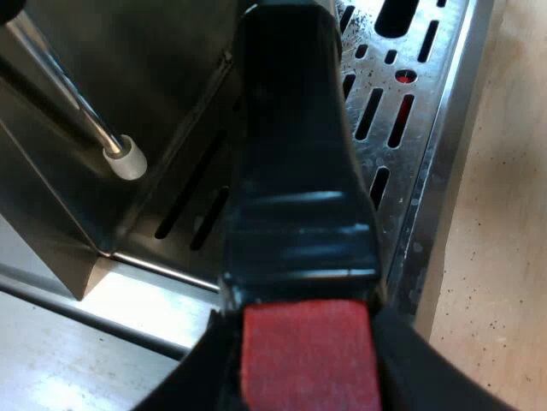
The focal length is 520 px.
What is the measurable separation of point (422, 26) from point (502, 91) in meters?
0.083

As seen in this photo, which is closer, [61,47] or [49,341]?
[61,47]

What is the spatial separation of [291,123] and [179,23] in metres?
0.150

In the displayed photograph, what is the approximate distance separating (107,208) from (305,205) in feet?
0.464

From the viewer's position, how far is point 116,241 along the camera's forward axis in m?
0.214

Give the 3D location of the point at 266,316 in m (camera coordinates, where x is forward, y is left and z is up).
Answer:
(0.082, 0.002, -0.015)

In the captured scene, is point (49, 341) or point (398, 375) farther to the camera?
point (49, 341)

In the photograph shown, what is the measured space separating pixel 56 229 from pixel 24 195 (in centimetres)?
2.1

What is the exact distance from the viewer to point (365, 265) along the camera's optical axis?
85 mm

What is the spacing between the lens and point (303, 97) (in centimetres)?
10.6

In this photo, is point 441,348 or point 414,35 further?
point 414,35

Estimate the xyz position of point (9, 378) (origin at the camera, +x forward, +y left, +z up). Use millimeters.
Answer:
(186, 97, -57)

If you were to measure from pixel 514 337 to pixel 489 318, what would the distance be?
1.3 centimetres

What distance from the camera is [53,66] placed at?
0.154 metres

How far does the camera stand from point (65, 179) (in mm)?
185

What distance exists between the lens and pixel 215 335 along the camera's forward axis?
9.5 cm

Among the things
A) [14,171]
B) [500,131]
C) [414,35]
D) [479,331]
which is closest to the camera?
[14,171]

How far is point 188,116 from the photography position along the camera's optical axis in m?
0.252

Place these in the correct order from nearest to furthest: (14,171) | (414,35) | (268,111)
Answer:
1. (268,111)
2. (14,171)
3. (414,35)

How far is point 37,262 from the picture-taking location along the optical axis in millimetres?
189

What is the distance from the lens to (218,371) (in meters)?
0.085

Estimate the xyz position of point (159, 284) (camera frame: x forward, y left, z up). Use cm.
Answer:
(20.4, 4.7, -2.6)

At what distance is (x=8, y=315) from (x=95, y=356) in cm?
4.1
